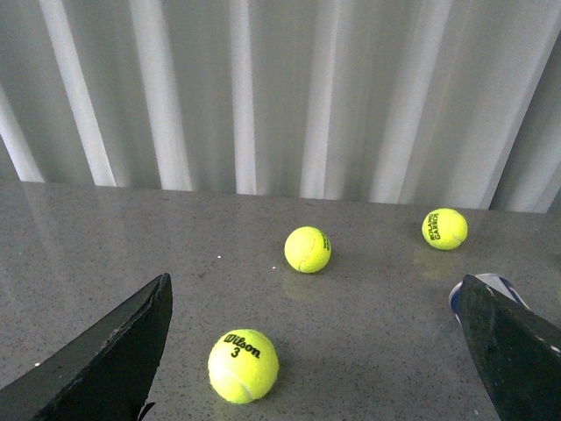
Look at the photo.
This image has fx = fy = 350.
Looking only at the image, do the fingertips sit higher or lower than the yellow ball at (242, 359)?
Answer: In the image, the fingertips appear higher than the yellow ball at (242, 359).
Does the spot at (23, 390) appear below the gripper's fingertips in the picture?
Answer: Yes.
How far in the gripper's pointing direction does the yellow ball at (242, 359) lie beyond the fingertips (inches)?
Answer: About 5.4in along the axis.
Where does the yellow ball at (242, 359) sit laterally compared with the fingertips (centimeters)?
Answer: Just about 4.4cm left.
